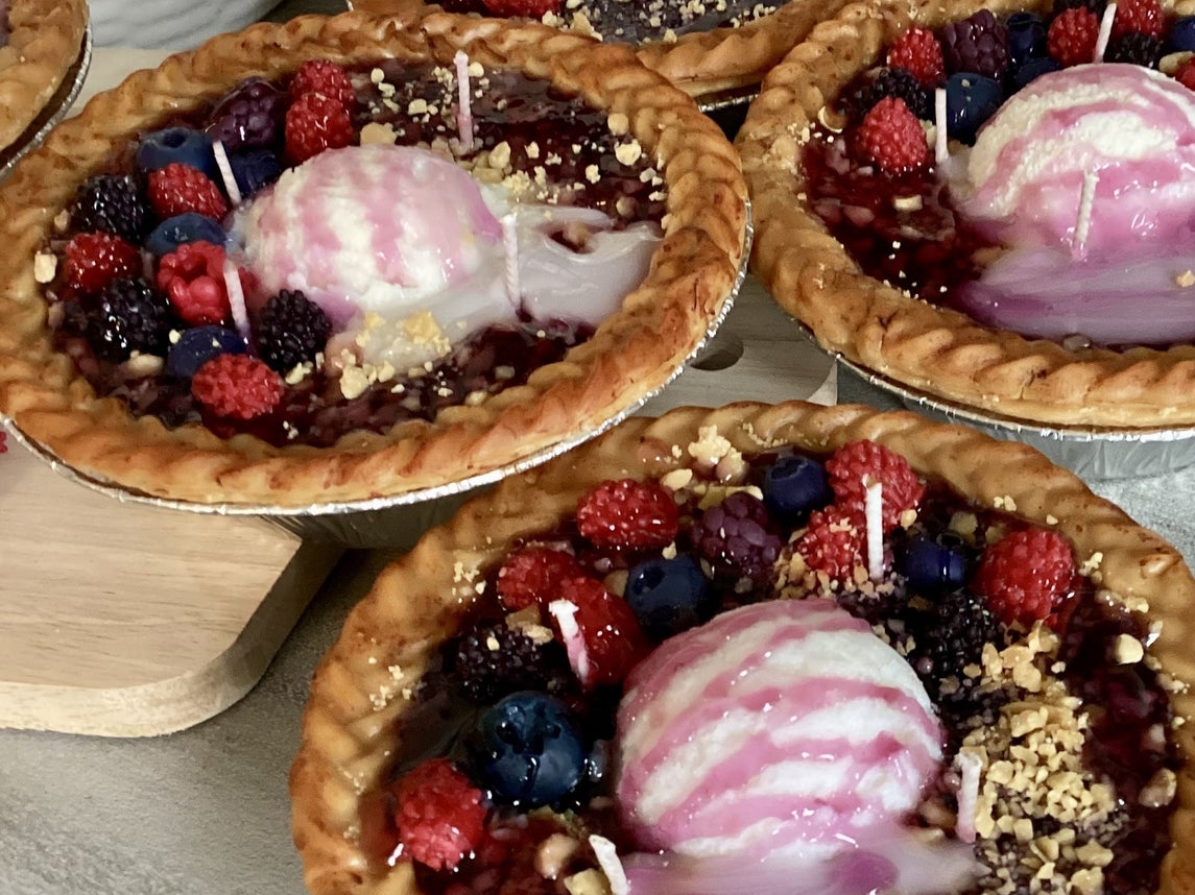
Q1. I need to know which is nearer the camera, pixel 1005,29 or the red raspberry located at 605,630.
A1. the red raspberry located at 605,630

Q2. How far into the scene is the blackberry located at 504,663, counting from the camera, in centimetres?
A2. approx. 50.2 cm

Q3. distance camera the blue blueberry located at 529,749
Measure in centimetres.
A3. approx. 48.2 cm

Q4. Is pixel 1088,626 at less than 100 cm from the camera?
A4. yep

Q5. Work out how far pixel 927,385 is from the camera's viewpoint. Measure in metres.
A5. approx. 0.571 m

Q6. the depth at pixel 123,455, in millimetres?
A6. approx. 537 mm

